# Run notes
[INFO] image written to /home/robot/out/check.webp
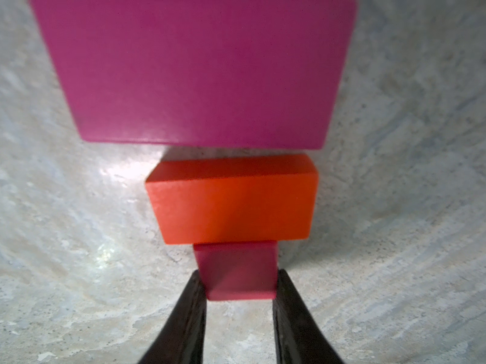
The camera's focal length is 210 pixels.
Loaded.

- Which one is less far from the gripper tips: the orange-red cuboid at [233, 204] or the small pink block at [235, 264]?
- the small pink block
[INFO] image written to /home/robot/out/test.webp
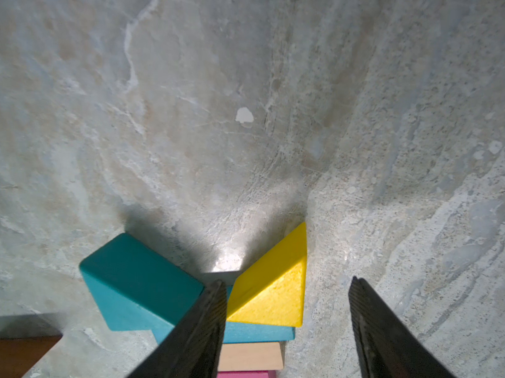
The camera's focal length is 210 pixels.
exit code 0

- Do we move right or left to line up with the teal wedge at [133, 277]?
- left
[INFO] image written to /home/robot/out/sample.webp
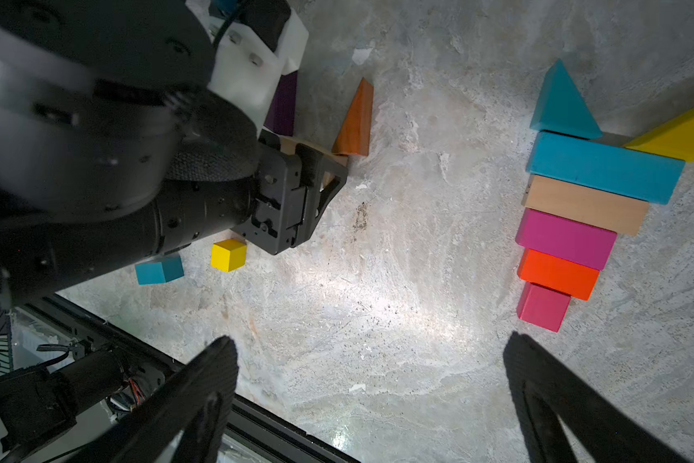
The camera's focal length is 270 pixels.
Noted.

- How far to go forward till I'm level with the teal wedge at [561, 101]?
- roughly 148 millimeters
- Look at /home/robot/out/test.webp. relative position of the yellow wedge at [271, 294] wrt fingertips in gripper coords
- left by 6 millimeters, up by 0 millimeters, forward by 6 millimeters
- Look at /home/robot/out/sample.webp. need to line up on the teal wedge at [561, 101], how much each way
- right by 137 millimeters, up by 68 millimeters
